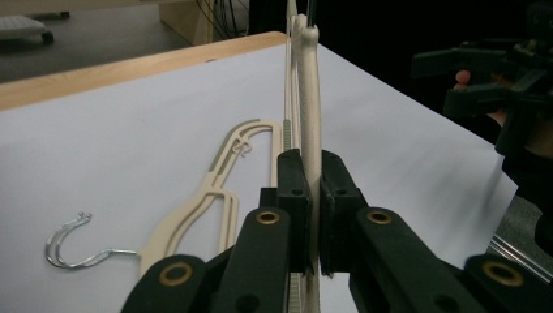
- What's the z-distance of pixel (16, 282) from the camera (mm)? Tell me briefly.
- The camera is separated from pixel (16, 282) by 221 millimetres.
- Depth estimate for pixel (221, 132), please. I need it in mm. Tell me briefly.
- In this image, the depth of pixel (221, 132) is roughly 384 millimetres.
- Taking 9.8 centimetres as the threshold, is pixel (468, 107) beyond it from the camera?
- Yes.
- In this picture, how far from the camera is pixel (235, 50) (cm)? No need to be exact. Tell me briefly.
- Pixel (235, 50) appears at a camera distance of 59 centimetres.
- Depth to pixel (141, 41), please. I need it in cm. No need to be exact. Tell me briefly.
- The depth of pixel (141, 41) is 171 centimetres.
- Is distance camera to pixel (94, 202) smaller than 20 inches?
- Yes.
